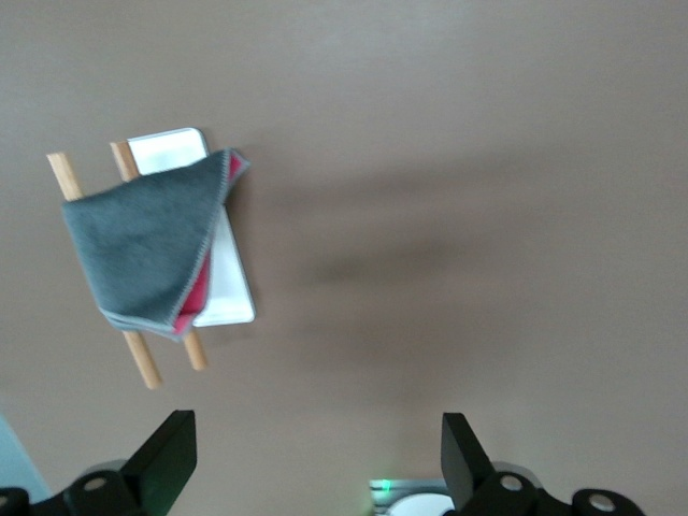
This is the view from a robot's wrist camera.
Could you estimate how far the spot at x=541, y=147 is from the camera?
=> The depth is 416 mm.
Could you estimate how far the spot at x=214, y=301 is from the camera?
=> The depth is 528 mm.
Could you estimate how far the spot at x=9, y=253 is from the camera?
=> The depth is 544 mm.
Could you estimate how far the spot at x=629, y=473 is from the camera?
=> The depth is 559 mm.
Could you estimate how far the spot at x=235, y=490 is from the camera?
=> The depth is 669 mm.
Could you estimate how far the spot at x=27, y=155 is from the camera?
=> The depth is 486 mm.
